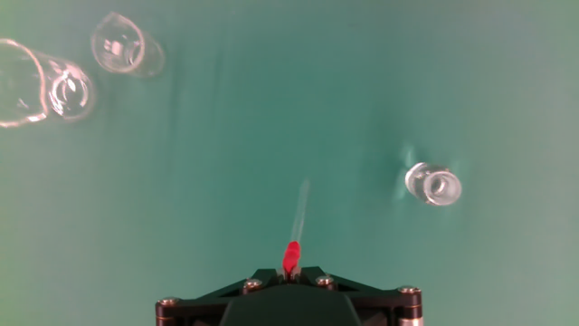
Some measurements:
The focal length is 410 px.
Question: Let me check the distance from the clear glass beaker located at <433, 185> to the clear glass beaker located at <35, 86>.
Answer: 51.7 centimetres

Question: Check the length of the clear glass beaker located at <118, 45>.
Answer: 9.6 centimetres

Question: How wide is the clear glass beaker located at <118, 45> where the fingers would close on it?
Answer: 6.5 centimetres

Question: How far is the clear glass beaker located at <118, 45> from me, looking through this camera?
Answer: 52.5 centimetres

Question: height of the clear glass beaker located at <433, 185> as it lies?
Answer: 7.4 centimetres

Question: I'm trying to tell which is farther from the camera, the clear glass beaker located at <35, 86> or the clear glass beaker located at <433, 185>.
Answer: The clear glass beaker located at <35, 86>

